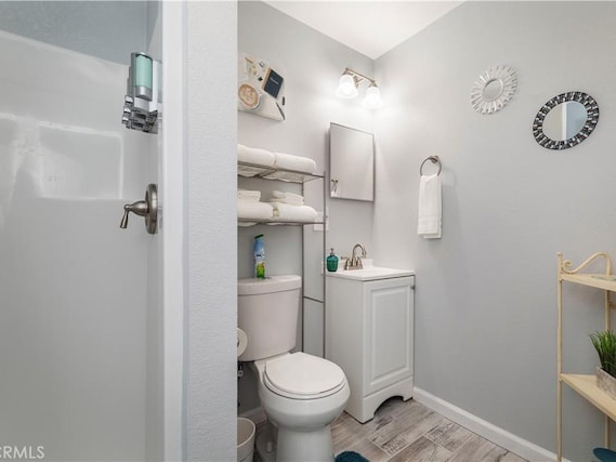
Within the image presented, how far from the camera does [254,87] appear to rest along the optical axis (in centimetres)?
169

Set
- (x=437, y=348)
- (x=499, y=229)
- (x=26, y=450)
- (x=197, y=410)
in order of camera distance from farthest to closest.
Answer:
(x=437, y=348) > (x=499, y=229) > (x=26, y=450) > (x=197, y=410)

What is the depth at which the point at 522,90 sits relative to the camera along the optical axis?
140cm

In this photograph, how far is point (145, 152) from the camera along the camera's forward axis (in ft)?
3.94

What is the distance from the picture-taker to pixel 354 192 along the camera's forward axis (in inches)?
82.2

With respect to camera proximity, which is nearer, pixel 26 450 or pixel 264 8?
pixel 26 450

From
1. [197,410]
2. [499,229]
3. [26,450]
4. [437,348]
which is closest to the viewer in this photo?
[197,410]

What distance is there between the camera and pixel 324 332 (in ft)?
5.96

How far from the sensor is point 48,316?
118 centimetres

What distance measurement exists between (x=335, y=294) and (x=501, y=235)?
992mm

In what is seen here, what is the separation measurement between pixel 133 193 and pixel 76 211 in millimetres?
216

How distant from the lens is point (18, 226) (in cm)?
115

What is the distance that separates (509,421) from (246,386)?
139 cm

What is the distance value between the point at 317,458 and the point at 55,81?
1847mm

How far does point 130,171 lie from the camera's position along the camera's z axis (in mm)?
1296

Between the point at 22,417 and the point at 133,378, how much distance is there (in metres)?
0.36

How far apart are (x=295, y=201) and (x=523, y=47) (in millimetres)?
1408

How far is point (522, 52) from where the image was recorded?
1.41m

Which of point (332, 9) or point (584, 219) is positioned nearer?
point (584, 219)

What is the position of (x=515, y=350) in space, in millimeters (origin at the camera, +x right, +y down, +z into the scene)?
(1055, 603, 1410)

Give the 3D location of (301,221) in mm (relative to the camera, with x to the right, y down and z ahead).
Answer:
(-31, -53, 1578)

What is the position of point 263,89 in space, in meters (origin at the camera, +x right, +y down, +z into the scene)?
(-0.26, -0.84, 1.72)

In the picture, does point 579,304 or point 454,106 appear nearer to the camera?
point 579,304
